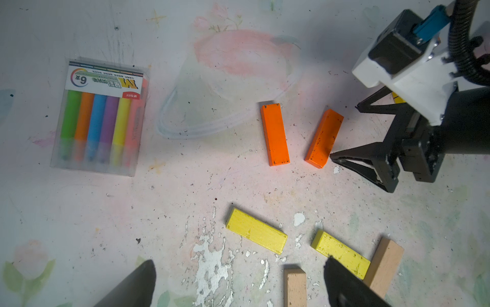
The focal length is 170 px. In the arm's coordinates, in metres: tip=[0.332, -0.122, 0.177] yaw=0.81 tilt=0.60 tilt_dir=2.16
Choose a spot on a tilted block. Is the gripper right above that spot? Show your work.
Tilted block: at (323, 138)
Spot straight below the gripper: (223, 212)
Gap right in the picture ≈ 0.155 m
Gap up in the picture ≈ 0.107 m
Picture right, in the arm's axes = (cos(yaw), sin(yaw)) = (cos(0.81), sin(0.81)) = (0.689, 0.724)
Picture up, in the arm's axes = (-sin(yaw), cos(yaw)) = (-0.724, 0.689)
Move = gap right × picture right + gap up × picture up = 0.155 × (0.689, 0.724) + 0.107 × (-0.724, 0.689) = (0.029, 0.186) m
Target = tip + move = (0.332, -0.122) + (0.029, 0.186) = (0.361, 0.064) m
Length of the move = √(0.029² + 0.186²) = 0.188 m
Lined up (within 0.02 m)? 0.188 ≥ 0.02, so no
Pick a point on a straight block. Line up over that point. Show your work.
Straight block: at (275, 134)
Spot straight below the gripper: (223, 212)
Gap right in the picture ≈ 0.076 m
Gap up in the picture ≈ 0.109 m
Picture right, in the arm's axes = (cos(yaw), sin(yaw)) = (cos(0.81), sin(0.81)) = (0.689, 0.724)
Picture up, in the arm's axes = (-sin(yaw), cos(yaw)) = (-0.724, 0.689)
Move = gap right × picture right + gap up × picture up = 0.076 × (0.689, 0.724) + 0.109 × (-0.724, 0.689) = (-0.027, 0.130) m
Target = tip + move = (0.332, -0.122) + (-0.027, 0.130) = (0.305, 0.008) m
Length of the move = √((-0.027)² + 0.130²) = 0.133 m
Lined up before moving (within 0.02 m)? 0.133 ≥ 0.02, so no
